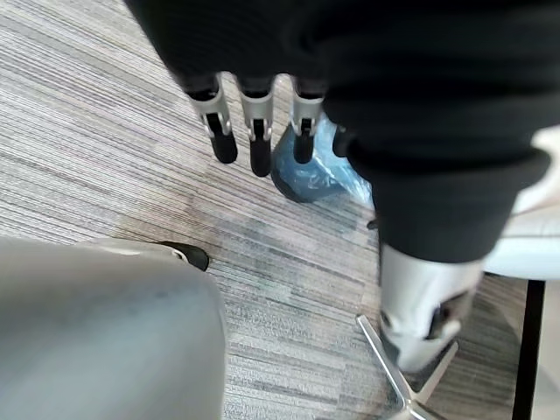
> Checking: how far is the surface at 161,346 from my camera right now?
5 inches
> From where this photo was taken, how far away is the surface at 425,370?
27 inches
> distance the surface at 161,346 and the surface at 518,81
6 inches
